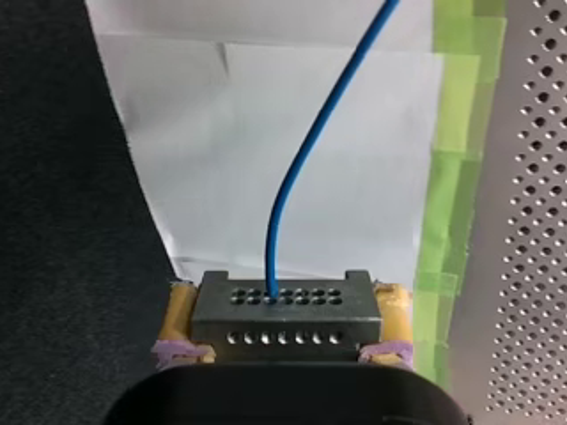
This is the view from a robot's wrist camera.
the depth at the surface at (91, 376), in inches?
roughly 19.7 in
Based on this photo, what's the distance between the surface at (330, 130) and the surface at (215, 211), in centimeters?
roughly 16.9 cm
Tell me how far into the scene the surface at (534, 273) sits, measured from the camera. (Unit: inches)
roughly 19.3 in
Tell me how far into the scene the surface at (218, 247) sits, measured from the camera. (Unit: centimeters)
roughly 60.6 cm
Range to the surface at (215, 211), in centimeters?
roughly 57.9 cm
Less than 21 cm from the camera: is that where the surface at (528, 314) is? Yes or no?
no
